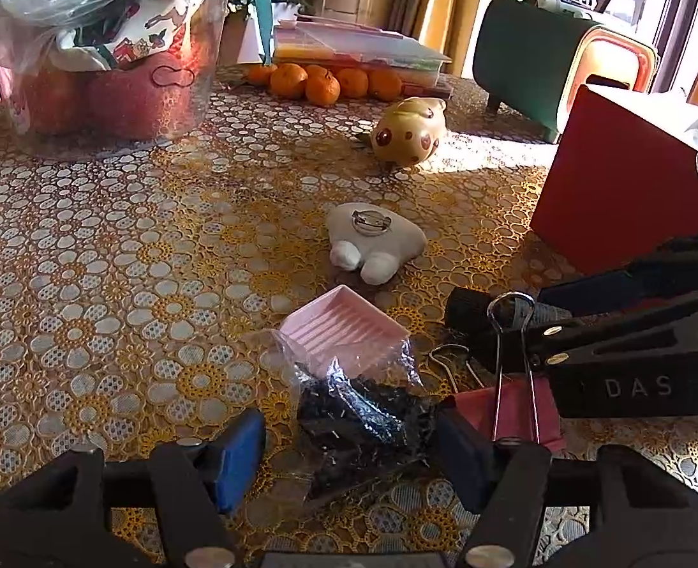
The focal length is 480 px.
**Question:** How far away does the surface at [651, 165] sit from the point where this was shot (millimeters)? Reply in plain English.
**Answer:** Close to 223 mm.

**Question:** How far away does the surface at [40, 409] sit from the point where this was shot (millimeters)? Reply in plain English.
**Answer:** Close to 156 mm.

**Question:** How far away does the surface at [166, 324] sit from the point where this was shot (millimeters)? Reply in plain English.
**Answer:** Close to 203 mm.

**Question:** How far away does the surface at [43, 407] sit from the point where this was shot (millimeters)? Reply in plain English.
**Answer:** Close to 157 mm.

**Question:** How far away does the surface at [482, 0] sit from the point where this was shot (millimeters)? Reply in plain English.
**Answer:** Close to 1402 mm.

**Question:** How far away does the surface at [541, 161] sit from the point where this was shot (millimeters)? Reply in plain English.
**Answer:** Close to 422 mm.

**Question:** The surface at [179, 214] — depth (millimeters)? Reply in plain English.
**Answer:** About 270 mm from the camera.

